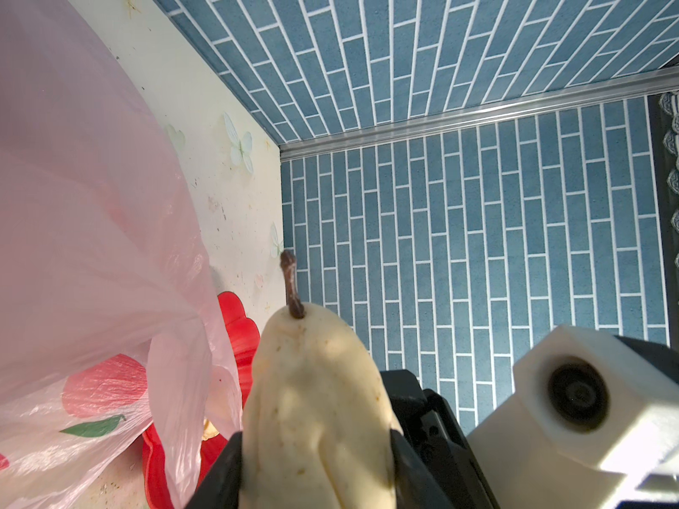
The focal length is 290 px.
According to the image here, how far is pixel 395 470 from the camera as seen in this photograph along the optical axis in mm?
79

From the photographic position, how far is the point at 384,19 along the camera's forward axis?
0.49 metres

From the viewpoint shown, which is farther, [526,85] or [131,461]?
[526,85]

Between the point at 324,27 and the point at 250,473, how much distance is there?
0.57 m

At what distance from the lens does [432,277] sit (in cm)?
75.9

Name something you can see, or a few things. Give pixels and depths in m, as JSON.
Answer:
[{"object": "cream pear", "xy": [314, 419], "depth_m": 0.074}]

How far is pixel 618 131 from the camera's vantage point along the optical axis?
2.338 feet

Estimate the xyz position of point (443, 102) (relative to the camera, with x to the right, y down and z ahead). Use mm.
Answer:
(239, -330, 727)

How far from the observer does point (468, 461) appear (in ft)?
0.41

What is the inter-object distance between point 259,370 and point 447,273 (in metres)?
0.73

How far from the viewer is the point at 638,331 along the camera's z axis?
667 millimetres

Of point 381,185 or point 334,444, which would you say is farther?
point 381,185

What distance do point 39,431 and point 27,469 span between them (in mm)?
21

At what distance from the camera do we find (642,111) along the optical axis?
0.71 m

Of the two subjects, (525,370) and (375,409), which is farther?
(525,370)

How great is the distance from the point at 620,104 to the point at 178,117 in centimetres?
90.6

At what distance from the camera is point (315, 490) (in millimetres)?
67

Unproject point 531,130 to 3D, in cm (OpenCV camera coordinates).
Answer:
(45.1, -27.0, 74.8)
